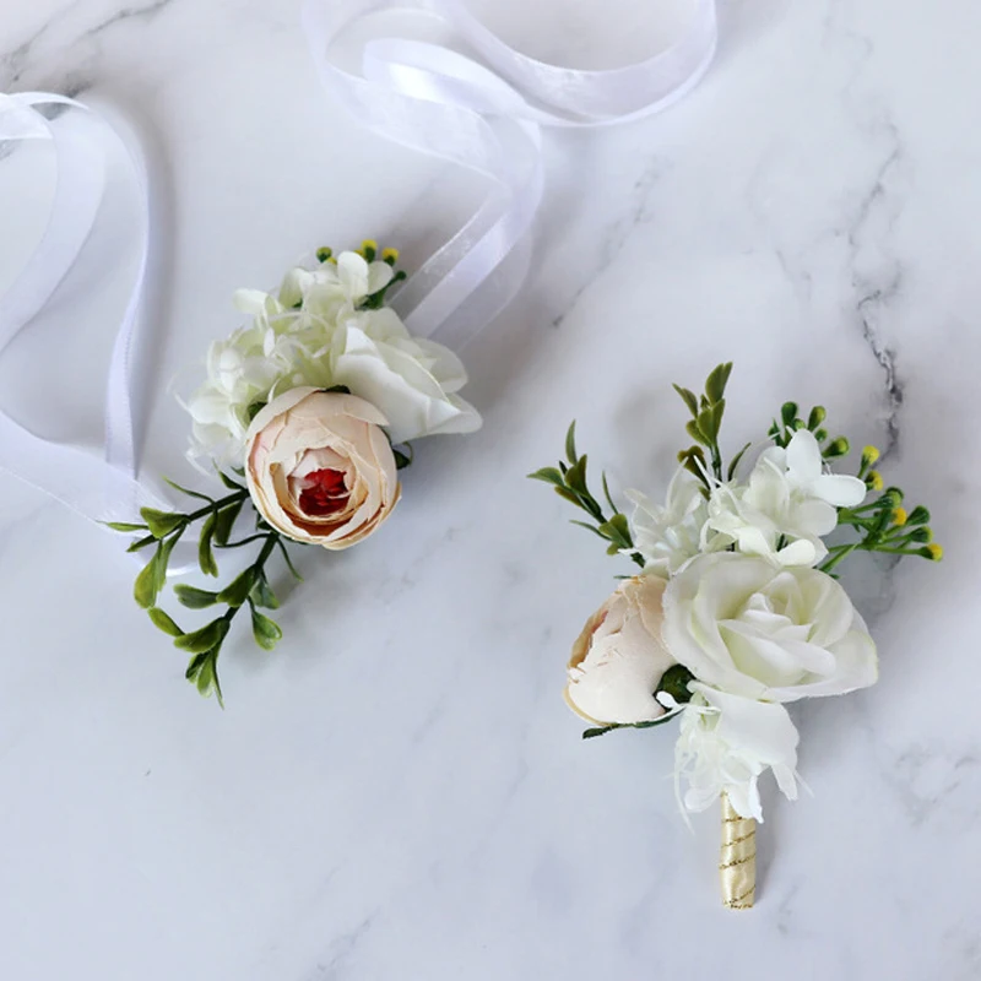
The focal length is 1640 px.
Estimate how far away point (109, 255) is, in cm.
45.3
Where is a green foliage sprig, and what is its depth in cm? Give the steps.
Pixel: (200, 599)
Edges: (193, 491), (222, 704)
Apparent size = sqrt((222 - 193)^2 + (704 - 491)^2) = 215 px
Actual size: about 5.4 cm
Distance from the camera = focal length * actual size / apparent size = 1640 * 5.4 / 215 = 41.2 cm
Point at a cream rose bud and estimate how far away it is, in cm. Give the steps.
Pixel: (765, 628)
Edges: (665, 599), (876, 662)
Apparent size = sqrt((876 - 665)^2 + (662 - 599)^2) = 220 px
Actual size: about 4.8 cm
Distance from the camera = focal length * actual size / apparent size = 1640 * 4.8 / 220 = 35.8 cm
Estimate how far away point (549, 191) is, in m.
0.435
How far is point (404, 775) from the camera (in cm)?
41.1
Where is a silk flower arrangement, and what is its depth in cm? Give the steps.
Pixel: (732, 606)
Edges: (725, 900), (787, 404)
Apparent size = sqrt((787 - 725)^2 + (900 - 404)^2) = 500 px
Actual size: about 11.1 cm
Distance from the camera = focal length * actual size / apparent size = 1640 * 11.1 / 500 = 36.4 cm
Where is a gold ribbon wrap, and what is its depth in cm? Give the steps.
Pixel: (737, 858)
Edges: (727, 795), (741, 909)
Apparent size = sqrt((741 - 727)^2 + (909 - 795)^2) = 115 px
Actual size: about 2.7 cm
Distance from the camera = focal length * actual size / apparent size = 1640 * 2.7 / 115 = 38.5 cm
